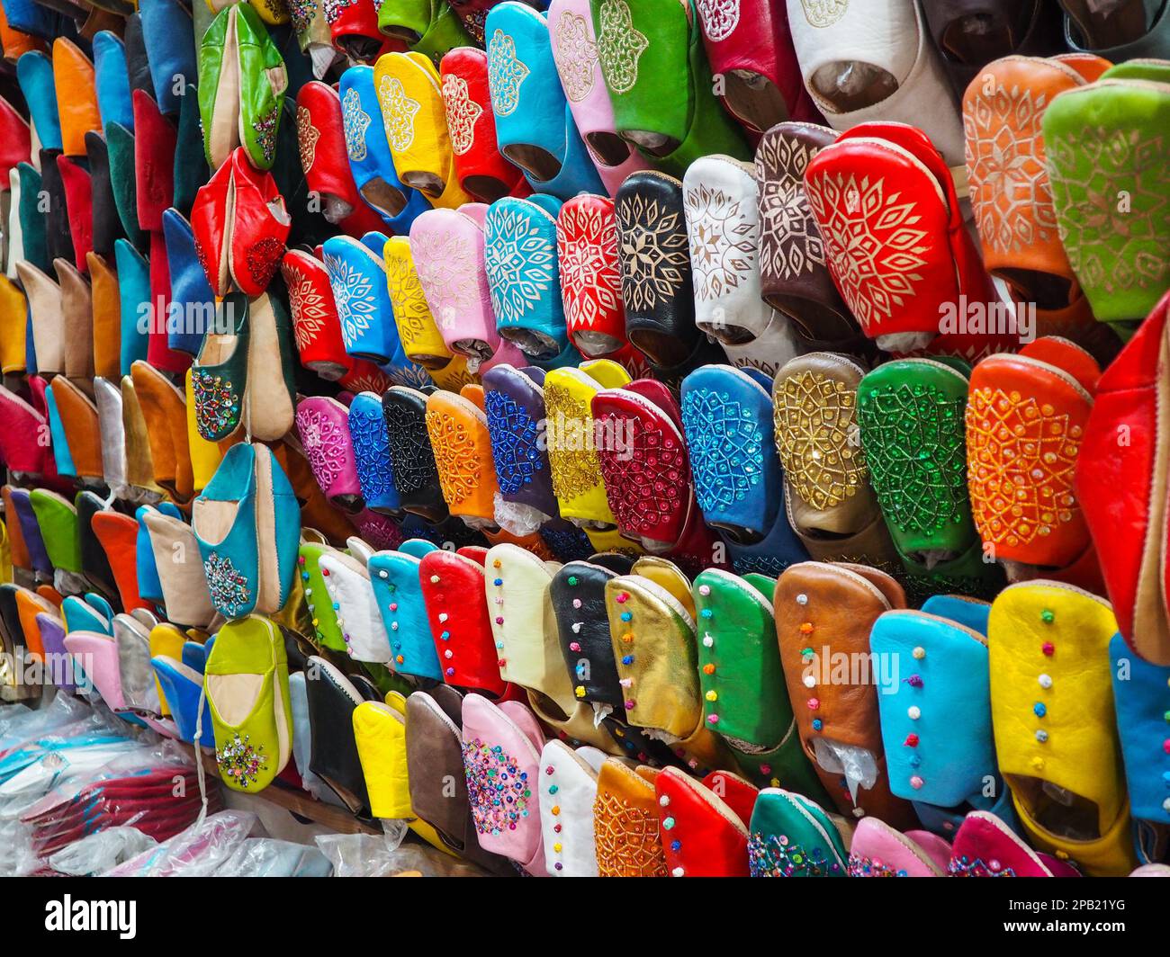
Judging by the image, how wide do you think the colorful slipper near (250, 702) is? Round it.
0.1 m
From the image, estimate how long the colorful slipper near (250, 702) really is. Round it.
0.2 m
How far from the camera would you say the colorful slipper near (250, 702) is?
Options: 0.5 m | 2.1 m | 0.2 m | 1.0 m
2.1 m
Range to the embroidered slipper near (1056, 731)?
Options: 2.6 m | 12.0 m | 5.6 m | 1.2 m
1.2 m
